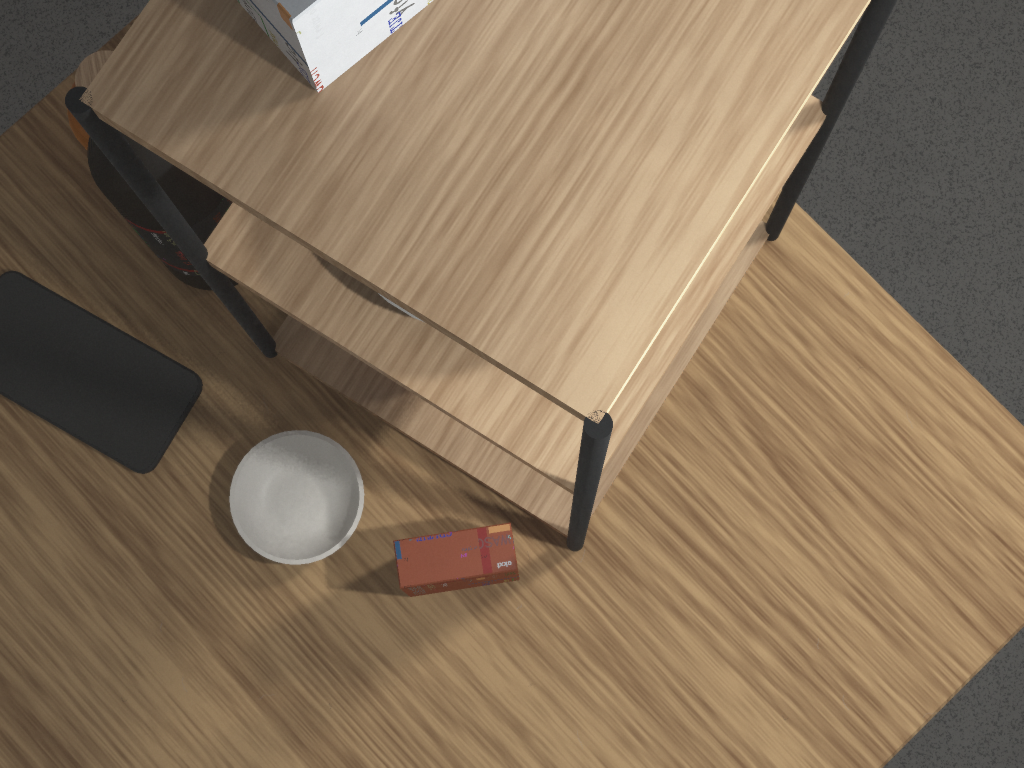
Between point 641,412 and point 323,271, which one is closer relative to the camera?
point 323,271

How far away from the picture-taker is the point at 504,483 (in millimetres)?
1137

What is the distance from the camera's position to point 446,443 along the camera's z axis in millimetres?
1143

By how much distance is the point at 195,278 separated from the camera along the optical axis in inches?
45.10

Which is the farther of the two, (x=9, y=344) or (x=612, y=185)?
(x=9, y=344)

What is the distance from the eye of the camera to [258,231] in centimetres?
92.3

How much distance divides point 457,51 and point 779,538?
544 millimetres

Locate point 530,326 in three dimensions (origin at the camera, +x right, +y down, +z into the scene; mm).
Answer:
(7, -22, 668)

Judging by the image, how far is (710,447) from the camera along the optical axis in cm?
115.3

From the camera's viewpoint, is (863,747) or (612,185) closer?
(612,185)

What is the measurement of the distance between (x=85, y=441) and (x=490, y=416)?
0.366 metres

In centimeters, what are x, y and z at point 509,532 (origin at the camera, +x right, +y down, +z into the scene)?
(-0.1, 8.9, 105.8)

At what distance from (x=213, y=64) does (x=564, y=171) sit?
0.143 meters

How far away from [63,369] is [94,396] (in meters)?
0.028

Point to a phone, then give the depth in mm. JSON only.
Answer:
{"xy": [90, 375], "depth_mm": 1160}

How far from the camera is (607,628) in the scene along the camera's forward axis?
1133 millimetres

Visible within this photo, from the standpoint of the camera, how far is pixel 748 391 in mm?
1159

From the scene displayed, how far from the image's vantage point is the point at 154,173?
0.967 metres
